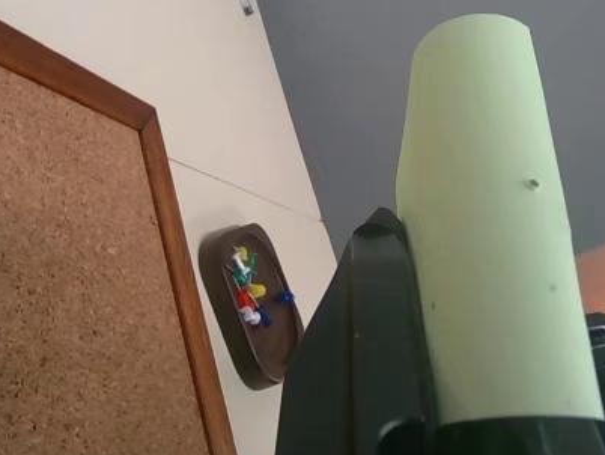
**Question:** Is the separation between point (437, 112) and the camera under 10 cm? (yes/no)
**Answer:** Yes

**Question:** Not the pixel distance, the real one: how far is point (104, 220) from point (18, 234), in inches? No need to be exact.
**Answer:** Point (104, 220) and point (18, 234) are 2 in apart.

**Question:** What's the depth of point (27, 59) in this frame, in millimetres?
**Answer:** Measured from the camera, point (27, 59) is 222 mm away.

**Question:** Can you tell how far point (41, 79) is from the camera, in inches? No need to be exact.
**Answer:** The range from the camera to point (41, 79) is 9 in.

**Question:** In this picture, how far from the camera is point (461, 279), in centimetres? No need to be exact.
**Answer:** In this image, the depth of point (461, 279) is roughly 7 cm.

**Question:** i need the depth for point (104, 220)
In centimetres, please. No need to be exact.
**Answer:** Seen from the camera, point (104, 220) lies at a depth of 24 cm.

